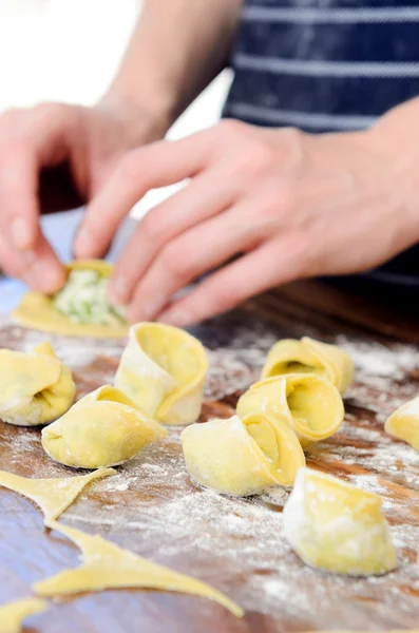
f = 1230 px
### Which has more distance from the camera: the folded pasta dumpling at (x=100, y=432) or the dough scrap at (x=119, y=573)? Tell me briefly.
Looks like the folded pasta dumpling.

